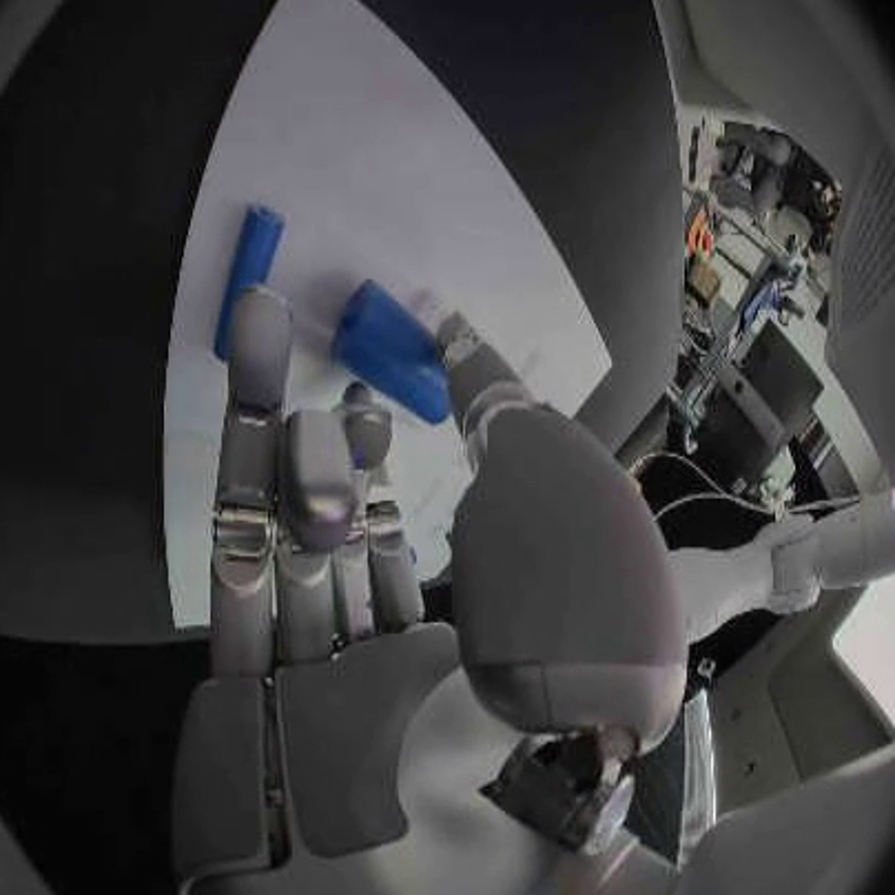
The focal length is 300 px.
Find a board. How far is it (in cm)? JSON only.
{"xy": [346, 171], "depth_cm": 9.3}
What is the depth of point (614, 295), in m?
0.230
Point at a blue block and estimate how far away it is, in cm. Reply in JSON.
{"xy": [395, 351], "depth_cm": 11.6}
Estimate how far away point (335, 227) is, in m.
0.105
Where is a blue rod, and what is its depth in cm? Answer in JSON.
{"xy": [247, 273], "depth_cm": 8.7}
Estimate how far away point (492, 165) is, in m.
0.115
